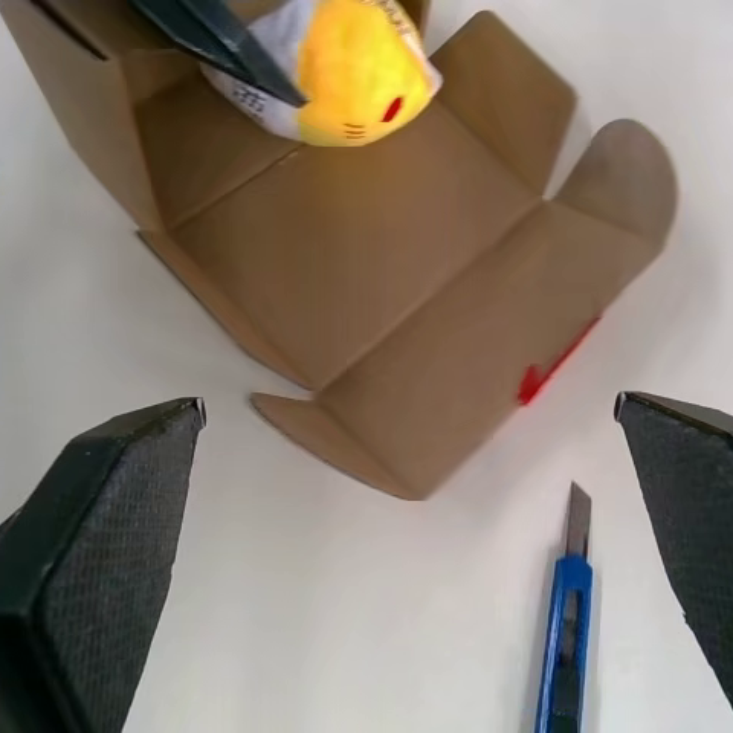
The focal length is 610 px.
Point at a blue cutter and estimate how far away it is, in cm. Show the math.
Position in the image: (567, 642)
Endpoints: (551, 607), (589, 612)
Size in the image = √((589 - 551)² + (612 - 607)²) = 38 px
True size ≈ 1.3 cm
Distance from the camera = focal length × true size / size in the image = 610 × 1.3 / 38 = 20.9 cm
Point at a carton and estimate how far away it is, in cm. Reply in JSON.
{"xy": [403, 275], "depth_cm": 25.7}
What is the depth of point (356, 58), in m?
0.223
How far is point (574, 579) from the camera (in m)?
0.206
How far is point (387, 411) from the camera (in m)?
0.230
